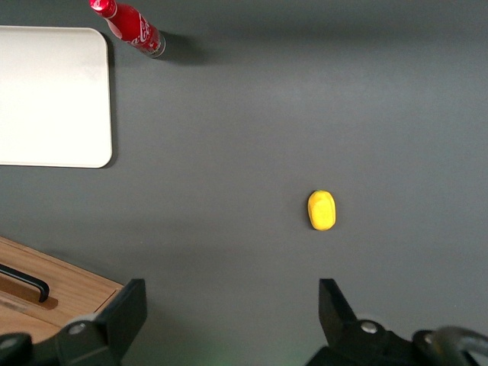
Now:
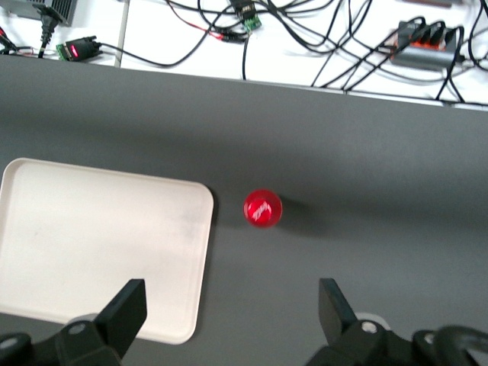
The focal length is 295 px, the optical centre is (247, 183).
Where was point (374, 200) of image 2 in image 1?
[245, 25]
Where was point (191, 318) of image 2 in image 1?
[107, 148]
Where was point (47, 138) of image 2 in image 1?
out of view
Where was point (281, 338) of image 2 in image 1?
[182, 154]
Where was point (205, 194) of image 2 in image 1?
[99, 38]
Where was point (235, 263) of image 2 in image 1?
[135, 97]
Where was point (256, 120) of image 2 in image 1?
out of view
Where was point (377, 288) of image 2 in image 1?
[255, 102]
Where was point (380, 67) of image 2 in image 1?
out of view
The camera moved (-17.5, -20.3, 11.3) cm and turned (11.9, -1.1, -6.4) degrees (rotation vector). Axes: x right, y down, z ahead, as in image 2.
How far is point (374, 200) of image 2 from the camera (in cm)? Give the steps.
In image 1: (245, 25)
Lens distortion: small
With the camera's turn undone = (245, 25) rotated by (-11.9, 1.1, 6.4) degrees = (264, 98)
Parallax in x = 264 - 374 = -110 px
Pixels from centre = 264 - 247 = 17 px
Depth = (focal length × move right - pixels from centre × move ahead) / parallax = (295 × (-17.5) - 17 × 11.3) / (-110) = (-5162.5 - 192.1) / (-110) = -5354.6 / (-110) = 48.7 cm
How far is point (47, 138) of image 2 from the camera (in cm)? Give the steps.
In image 1: out of view, so can't triangulate
Estimated depth ≈ 52.0 cm
